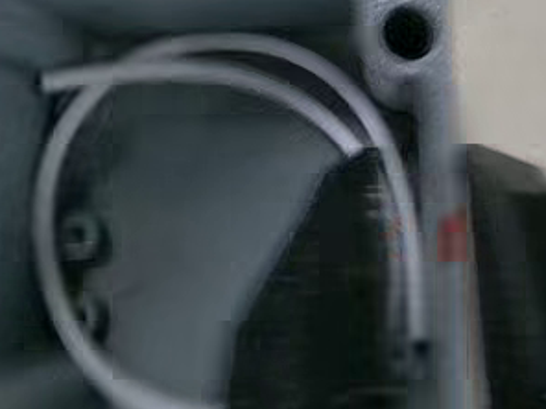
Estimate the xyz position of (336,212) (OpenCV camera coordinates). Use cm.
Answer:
(0.7, 0.1, 8.4)

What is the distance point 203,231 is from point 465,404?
0.163 feet

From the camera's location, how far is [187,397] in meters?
0.120

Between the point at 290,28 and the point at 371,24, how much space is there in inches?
1.01

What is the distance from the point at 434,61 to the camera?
0.283 ft

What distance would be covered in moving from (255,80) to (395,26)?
0.026 metres

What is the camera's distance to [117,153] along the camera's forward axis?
120 millimetres

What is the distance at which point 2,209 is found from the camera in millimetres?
110

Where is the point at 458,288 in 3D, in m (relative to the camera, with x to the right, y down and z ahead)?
(0.022, 0.010, 0.088)

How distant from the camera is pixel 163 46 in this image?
4.38 inches

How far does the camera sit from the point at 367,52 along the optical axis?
88mm

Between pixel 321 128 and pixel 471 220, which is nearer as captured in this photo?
pixel 471 220

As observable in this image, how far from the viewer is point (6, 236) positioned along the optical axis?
11.1 centimetres

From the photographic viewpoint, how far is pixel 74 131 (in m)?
0.116

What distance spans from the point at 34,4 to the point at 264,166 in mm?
41

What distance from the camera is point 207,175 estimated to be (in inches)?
4.63

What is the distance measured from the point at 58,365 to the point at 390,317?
6.5 cm

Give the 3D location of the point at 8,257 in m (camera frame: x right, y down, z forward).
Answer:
(-0.038, 0.007, 0.112)
